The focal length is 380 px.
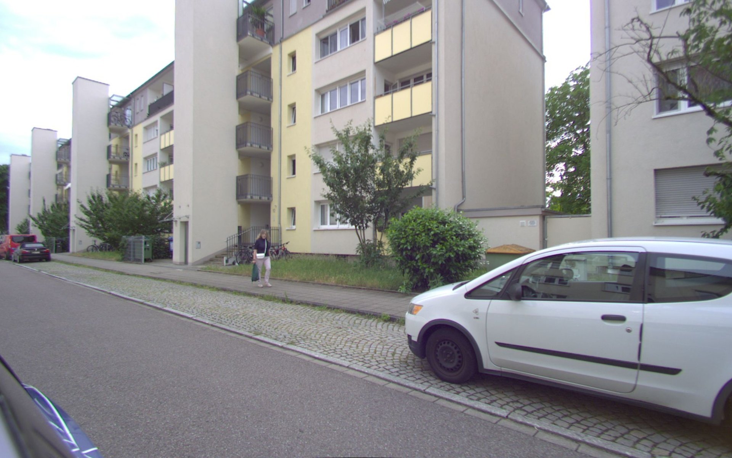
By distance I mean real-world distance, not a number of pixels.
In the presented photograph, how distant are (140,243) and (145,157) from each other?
16.8m

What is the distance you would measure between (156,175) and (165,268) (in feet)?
57.5

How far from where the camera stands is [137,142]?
122 feet

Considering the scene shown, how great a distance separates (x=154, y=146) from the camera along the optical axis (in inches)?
1322

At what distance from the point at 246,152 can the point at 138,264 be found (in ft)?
29.0

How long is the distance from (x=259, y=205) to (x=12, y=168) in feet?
238

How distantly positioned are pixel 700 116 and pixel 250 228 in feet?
67.5

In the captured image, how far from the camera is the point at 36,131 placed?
171ft

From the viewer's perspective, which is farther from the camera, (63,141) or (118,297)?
(63,141)

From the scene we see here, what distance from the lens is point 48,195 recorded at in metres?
53.0

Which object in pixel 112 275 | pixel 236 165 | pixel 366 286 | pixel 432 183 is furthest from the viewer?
pixel 236 165

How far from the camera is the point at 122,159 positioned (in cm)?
3746

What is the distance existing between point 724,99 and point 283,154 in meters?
18.3

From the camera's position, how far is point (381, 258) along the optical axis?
43.4 ft

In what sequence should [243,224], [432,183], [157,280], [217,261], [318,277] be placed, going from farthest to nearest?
[243,224]
[217,261]
[157,280]
[432,183]
[318,277]

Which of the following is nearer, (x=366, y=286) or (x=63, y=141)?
(x=366, y=286)

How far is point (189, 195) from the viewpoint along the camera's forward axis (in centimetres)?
1956

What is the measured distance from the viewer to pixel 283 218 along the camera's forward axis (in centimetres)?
2075

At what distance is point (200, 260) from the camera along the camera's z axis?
19.6 metres

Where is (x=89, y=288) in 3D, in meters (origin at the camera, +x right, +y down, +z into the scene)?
(-8.71, 1.90, 12.22)

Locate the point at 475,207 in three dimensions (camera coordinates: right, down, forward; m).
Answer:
(4.88, -0.81, 16.07)

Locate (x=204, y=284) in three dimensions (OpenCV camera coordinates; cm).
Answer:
(-494, 174, 1209)

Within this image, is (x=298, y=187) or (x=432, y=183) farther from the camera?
(x=298, y=187)
